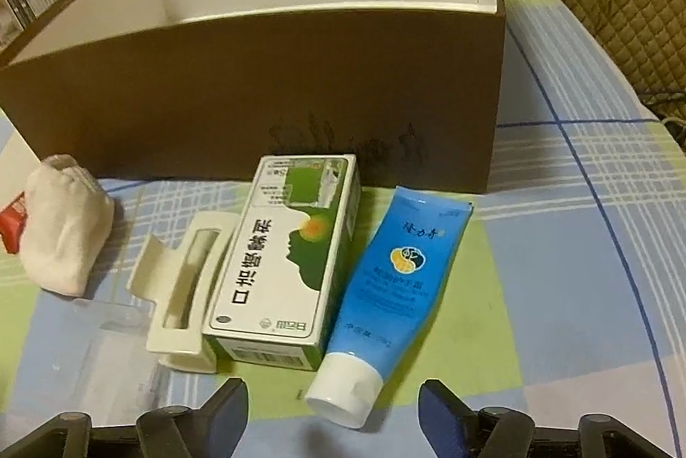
1. which is wider irl, the blue tube at pixel (389,292) or the brown box at pixel (270,82)?
the brown box
2. which way must the worktop at pixel (583,282) travel sideways to end up centred in the photo?
left
3. Getting the worktop at pixel (583,282) to the brown box at pixel (270,82) means moving it which way on screen, right or left?
left
4. In the image, should the brown box at pixel (270,82) move up or down to reach the worktop at pixel (583,282)?
down
5. which way does the blue tube at pixel (389,292) need to move to get to the worktop at pixel (583,282)? left or right?
right
6. Toward the brown box at pixel (270,82) in the image: is the blue tube at pixel (389,292) moved up or down?
up
